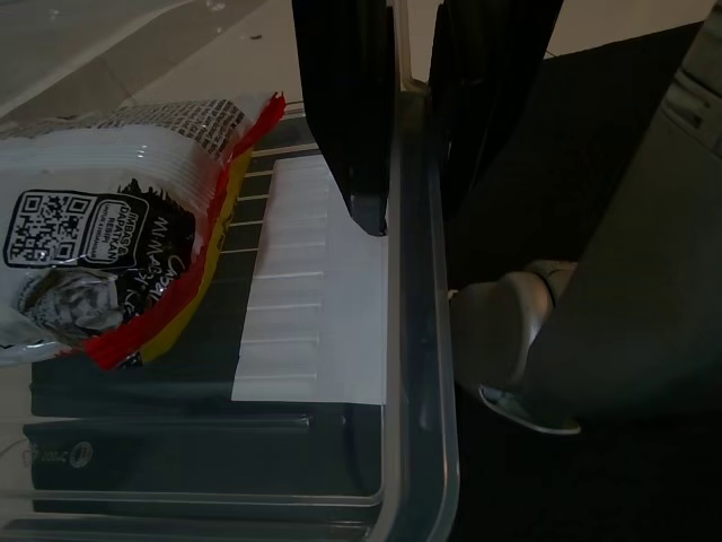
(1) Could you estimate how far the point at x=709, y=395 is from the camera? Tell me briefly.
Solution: Somewhere near 9.2 inches.
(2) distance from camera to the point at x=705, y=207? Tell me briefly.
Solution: I'd say 7.1 inches.
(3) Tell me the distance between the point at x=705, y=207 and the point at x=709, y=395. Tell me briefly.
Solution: About 4.5 inches.
